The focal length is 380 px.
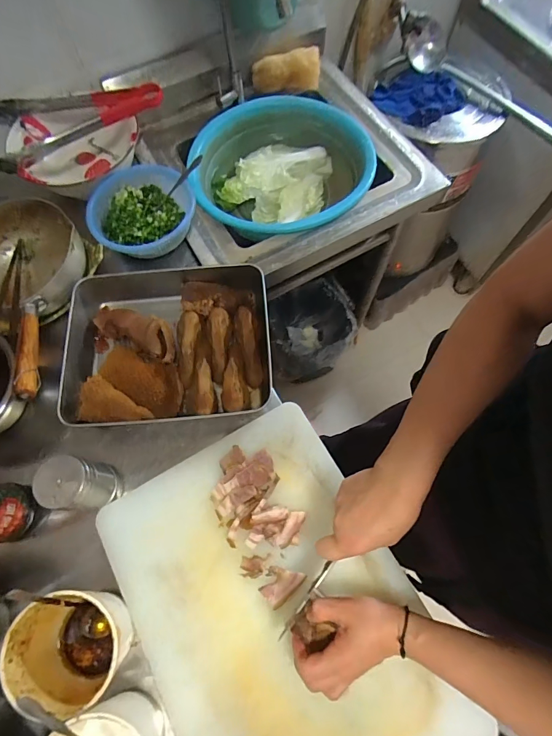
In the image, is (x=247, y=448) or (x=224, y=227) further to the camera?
(x=224, y=227)

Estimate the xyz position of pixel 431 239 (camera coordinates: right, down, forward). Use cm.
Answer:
(48.5, -40.3, 120.3)

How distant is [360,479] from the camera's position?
1.271 feet

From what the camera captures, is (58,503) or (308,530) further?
(308,530)

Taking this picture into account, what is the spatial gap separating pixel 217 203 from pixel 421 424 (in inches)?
25.50

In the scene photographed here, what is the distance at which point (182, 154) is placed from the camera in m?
0.821

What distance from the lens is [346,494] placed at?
0.392m

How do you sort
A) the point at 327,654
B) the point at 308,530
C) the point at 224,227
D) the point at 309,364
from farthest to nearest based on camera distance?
the point at 309,364
the point at 224,227
the point at 308,530
the point at 327,654

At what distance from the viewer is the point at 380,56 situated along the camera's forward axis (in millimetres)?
961

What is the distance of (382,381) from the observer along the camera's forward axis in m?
1.372

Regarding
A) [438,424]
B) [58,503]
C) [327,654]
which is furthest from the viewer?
[58,503]

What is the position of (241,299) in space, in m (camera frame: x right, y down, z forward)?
(-0.057, -0.114, 0.639)

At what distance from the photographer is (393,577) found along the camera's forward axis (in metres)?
0.466

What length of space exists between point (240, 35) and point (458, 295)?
3.651 feet

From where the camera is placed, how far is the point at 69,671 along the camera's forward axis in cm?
45.2

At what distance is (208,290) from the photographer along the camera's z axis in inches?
24.55

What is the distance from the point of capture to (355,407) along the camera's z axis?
4.432 ft

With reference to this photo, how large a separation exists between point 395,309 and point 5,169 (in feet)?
3.901

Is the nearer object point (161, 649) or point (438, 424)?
point (438, 424)

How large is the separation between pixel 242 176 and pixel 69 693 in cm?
88.6

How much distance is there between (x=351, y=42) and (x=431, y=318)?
0.886 meters

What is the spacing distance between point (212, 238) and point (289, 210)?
195 mm

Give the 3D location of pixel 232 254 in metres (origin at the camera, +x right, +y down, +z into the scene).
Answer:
(-0.077, -0.202, 0.684)
